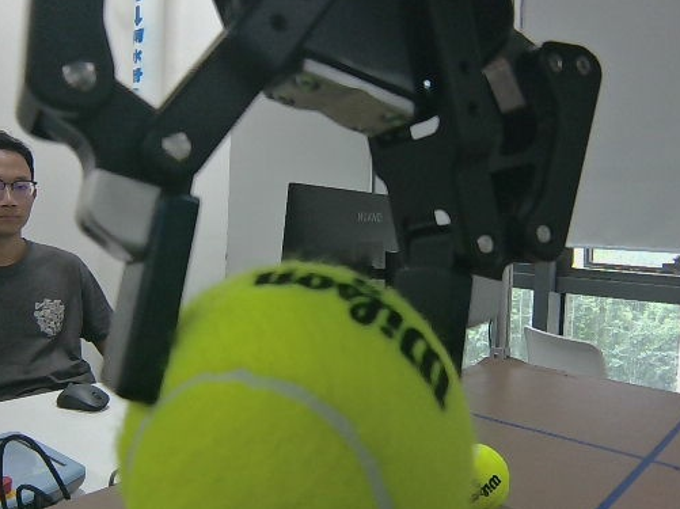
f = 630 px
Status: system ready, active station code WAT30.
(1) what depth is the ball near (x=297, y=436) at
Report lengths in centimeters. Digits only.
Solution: 9.7
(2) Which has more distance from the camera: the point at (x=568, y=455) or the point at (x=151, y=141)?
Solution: point at (x=568, y=455)
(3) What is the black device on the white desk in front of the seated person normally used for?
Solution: Controlling a computer's pointer
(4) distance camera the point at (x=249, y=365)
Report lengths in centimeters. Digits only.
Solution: 10.1
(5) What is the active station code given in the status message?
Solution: WAT30
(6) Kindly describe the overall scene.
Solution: The scene is an indoor workspace viewed from beside a black gripper, with a large tennis ball in the foreground and another ball on a brown surface marked with blue lines. A person wearing glasses and a dark grey shirt sits at a white desk on the left. A dark monitor, a white chair and windows with greenery outside are visible in the background.
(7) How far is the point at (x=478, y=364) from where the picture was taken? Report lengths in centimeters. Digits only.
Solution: 129.8
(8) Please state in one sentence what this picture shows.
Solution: A black robotic gripper is positioned around a yellow-green tennis ball in an indoor workspace, with a person seated to the left.
